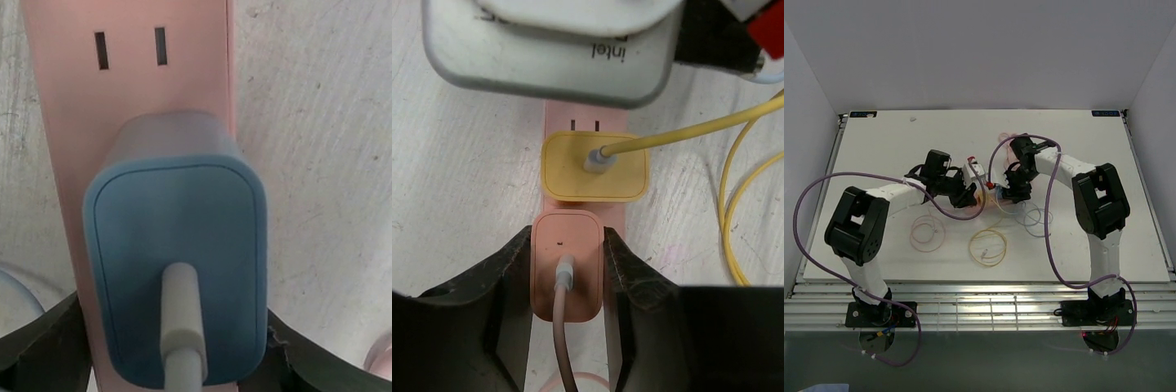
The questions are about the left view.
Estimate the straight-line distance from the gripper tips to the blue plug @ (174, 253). 7.2cm.
